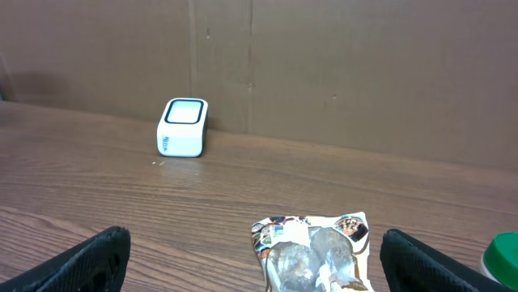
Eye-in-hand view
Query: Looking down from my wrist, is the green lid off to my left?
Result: No
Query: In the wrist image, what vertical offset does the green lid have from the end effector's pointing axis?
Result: Down 11.7 centimeters
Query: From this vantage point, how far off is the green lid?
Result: 23.4 centimeters
